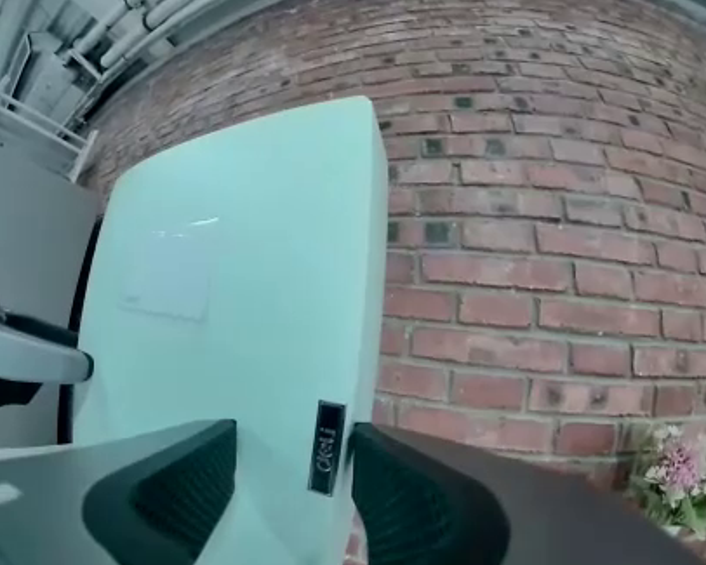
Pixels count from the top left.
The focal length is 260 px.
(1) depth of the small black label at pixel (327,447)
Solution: About 8.6 cm
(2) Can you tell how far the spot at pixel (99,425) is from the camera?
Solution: About 10.3 cm
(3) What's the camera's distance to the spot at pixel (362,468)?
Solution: About 8.3 cm
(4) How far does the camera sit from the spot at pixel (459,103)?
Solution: About 48.0 cm
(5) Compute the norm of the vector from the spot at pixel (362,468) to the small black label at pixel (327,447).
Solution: About 1.5 cm
